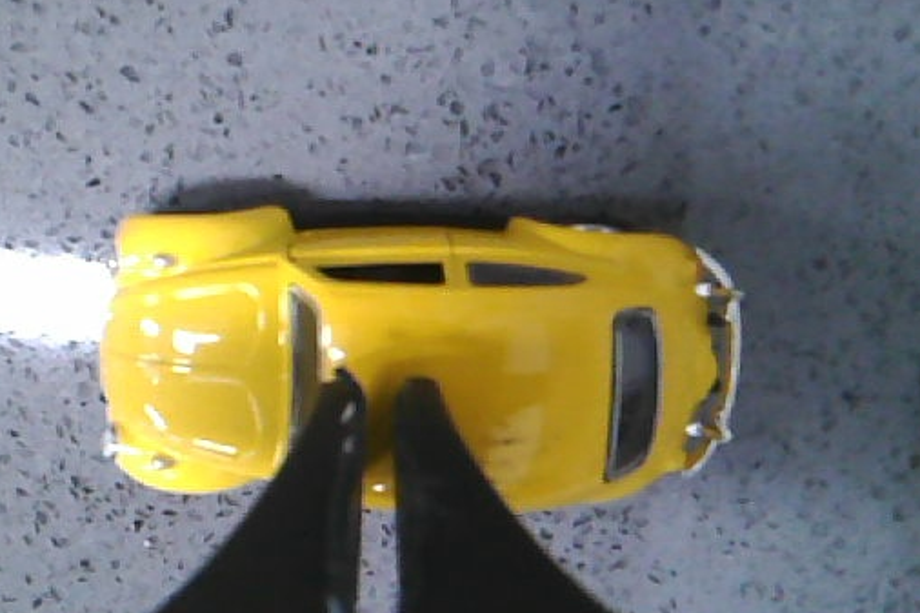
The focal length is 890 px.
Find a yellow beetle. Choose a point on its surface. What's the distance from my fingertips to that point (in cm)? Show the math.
Where the fingertips would meet: at (373, 444), depth ~ 11.7 cm
Yellow beetle: at (577, 344), depth ~ 13.2 cm
Ahead = object depth - fingertip depth = 13.2 - 11.7 = 1.5 cm
Right of the fingertips ~ 3.0 cm
Down from the fingertips ~ -1.1 cm
Distance = sqrt(ahead**2 + right**2 + down**2) = sqrt(1.5**2 + 3.0**2 + (-1.1)**2) = 3.5 cm
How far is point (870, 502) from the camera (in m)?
0.17
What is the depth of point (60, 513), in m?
0.17
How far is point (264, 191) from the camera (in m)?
0.16
